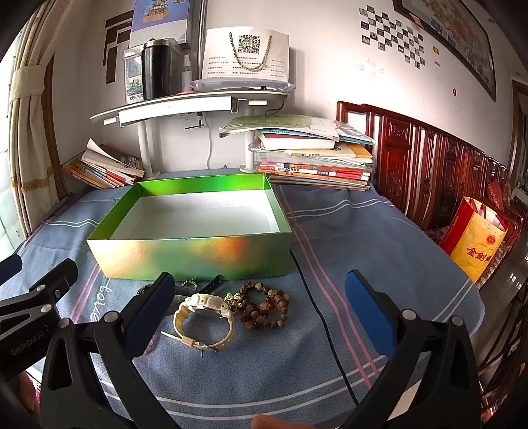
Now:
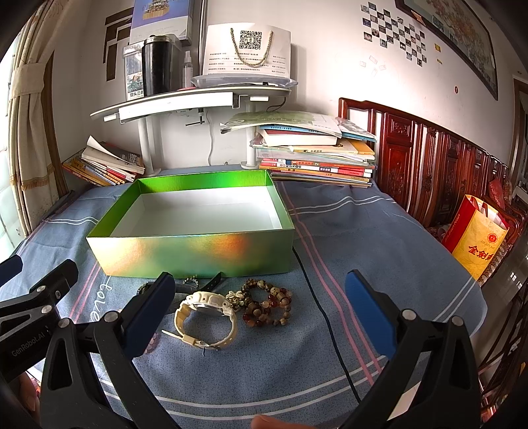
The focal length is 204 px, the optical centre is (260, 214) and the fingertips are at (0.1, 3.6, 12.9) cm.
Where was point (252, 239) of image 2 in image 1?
[250, 242]
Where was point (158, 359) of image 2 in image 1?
[157, 360]
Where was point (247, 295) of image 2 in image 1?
[245, 298]
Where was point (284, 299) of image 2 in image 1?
[282, 301]
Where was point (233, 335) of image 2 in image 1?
[231, 337]
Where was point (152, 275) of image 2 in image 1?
[152, 277]
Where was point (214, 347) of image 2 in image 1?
[212, 348]
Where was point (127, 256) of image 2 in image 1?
[127, 258]
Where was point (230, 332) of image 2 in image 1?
[227, 334]
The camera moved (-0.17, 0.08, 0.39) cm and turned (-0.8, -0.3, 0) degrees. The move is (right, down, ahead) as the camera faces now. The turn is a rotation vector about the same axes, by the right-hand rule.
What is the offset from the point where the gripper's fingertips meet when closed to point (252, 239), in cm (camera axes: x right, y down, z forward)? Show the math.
Match in image 1: (250, 242)
Lens distortion: small
With the camera's turn undone = (250, 242) rotated by (0.8, 0.3, 0) degrees = (251, 239)
Shift in x = 251 − 252 = -1 px, too small to triangulate
Depth by eye ≈ 22.5 cm
Right of the camera = (x − centre x) × depth ÷ focal length = (252 − 260) × 22.5 ÷ 204 = -0.9 cm
Down from the camera = (y − centre y) × depth ÷ focal length = (239 − 214) × 22.5 ÷ 204 = 2.8 cm
Offset = (right, down, depth) − fingertips = (-0.9, 2.8, 22.5) − (0.1, 3.6, 12.9) = (-1.0, -0.8, 9.6) cm
Would closing now pinch that exact spot? no
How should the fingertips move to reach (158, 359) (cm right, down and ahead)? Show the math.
Match in image 1: (157, 360)
Lens distortion: too large to triangulate
Depth by eye ≈ 15.0 cm
Right of the camera ≈ -10.6 cm
Down from the camera ≈ 14.9 cm
Offset = (right, down, depth) − fingertips = (-10.6, 14.9, 15.0) − (0.1, 3.6, 12.9) = (-10.7, 11.3, 2.1) cm
Would closing now pinch that exact spot? no
